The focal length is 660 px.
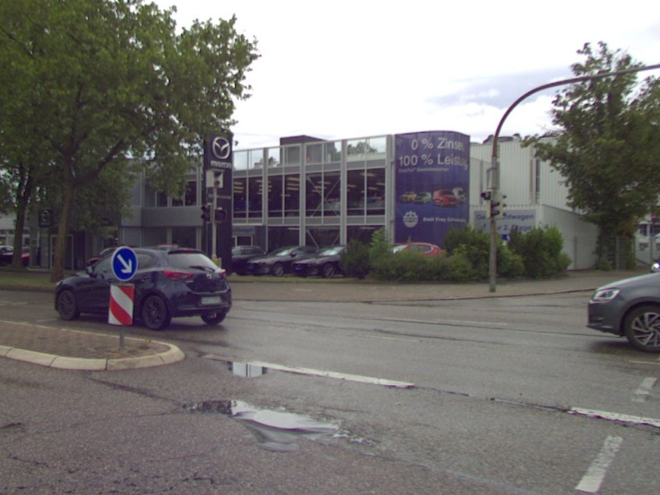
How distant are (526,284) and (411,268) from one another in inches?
174

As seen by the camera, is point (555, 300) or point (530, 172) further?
point (530, 172)

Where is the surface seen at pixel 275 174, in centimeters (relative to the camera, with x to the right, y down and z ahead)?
(-304, -387, 3642)

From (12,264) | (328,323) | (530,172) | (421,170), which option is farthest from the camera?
(530,172)

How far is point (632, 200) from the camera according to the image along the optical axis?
3390cm

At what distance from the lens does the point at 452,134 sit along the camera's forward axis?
3210 cm

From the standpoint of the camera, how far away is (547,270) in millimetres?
28025

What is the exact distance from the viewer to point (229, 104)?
81.7ft

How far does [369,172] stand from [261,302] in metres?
25.6

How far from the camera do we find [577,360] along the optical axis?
942cm

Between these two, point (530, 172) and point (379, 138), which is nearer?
point (379, 138)

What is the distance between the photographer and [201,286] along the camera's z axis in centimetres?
1086

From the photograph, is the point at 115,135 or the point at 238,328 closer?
the point at 238,328

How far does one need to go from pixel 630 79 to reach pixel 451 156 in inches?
361

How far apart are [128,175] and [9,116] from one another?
16.5 metres

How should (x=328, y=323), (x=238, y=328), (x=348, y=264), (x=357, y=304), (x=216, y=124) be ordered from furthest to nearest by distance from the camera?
(x=216, y=124) → (x=348, y=264) → (x=357, y=304) → (x=328, y=323) → (x=238, y=328)

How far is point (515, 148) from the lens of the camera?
149 feet

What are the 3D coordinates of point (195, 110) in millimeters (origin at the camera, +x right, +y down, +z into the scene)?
(-4724, -4674, 22852)

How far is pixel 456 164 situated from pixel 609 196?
769 cm

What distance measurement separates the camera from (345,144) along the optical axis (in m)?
34.2

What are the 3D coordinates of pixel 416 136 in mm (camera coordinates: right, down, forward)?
(3969, -5049, 32135)

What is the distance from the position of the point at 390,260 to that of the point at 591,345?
1286cm

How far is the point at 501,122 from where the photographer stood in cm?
2146
